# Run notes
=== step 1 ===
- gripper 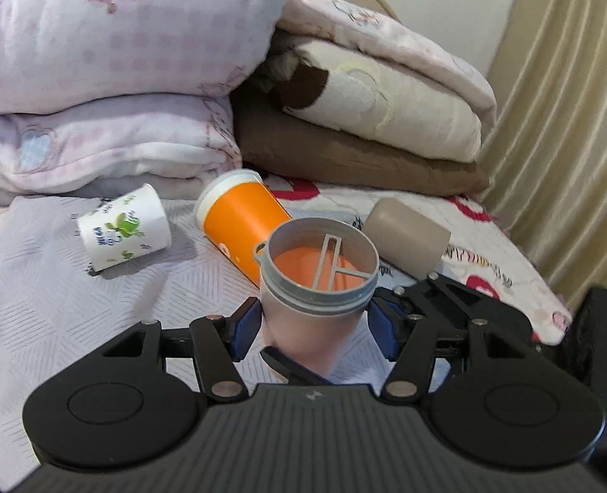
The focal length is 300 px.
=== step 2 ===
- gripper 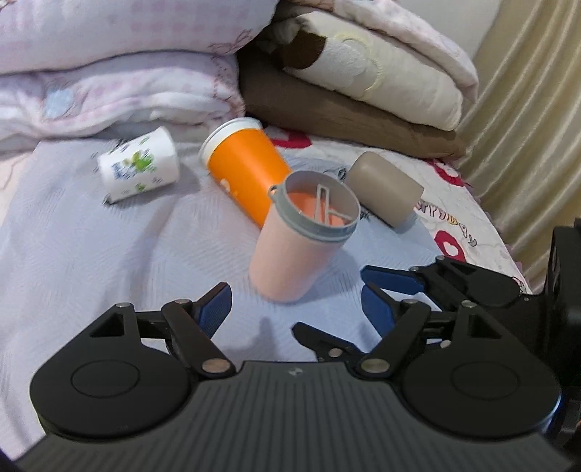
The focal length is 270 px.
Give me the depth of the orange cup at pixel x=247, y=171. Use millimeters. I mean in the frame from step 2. ~286 mm.
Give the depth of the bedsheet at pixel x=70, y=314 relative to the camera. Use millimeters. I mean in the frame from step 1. ~193 mm.
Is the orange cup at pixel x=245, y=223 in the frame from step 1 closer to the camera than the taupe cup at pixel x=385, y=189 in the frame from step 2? Yep.
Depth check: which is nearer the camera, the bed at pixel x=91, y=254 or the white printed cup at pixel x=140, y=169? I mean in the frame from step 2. The bed.
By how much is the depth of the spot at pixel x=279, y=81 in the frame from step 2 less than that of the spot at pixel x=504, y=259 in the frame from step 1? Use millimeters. 120 mm.
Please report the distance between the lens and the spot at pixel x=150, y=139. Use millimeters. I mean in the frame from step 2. ~251 mm.
